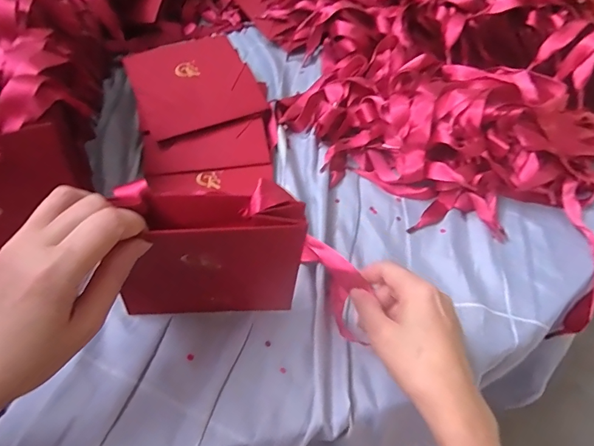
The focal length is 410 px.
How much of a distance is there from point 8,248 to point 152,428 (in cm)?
17.0

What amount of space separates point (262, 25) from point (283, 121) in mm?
232

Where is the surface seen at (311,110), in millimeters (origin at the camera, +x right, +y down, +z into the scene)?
(17, -139, 491)

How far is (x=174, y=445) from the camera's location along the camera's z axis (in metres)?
0.301

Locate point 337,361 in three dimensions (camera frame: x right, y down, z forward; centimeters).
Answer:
(3.2, 11.3, 34.9)

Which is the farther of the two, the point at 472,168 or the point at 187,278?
the point at 472,168

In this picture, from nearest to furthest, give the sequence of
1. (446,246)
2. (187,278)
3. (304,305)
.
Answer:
(187,278), (304,305), (446,246)

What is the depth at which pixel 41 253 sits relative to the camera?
8.04 inches

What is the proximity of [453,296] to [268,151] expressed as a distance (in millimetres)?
243

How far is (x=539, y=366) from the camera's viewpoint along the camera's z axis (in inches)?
21.20

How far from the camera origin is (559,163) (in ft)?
1.511

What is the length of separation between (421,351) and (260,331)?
0.134m

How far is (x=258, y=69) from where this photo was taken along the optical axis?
1.875 feet

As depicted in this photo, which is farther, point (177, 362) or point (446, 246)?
point (446, 246)

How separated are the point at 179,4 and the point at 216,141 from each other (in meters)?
0.324

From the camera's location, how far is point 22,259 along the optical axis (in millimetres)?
207

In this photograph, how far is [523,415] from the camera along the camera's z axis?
1.207 m

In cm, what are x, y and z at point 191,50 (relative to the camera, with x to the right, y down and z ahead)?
(-13.6, -22.2, 49.8)

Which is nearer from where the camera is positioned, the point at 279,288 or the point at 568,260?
the point at 279,288

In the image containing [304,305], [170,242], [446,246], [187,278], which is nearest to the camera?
[170,242]

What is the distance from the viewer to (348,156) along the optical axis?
0.498 meters

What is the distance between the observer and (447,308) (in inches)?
12.00

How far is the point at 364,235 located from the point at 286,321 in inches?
4.96
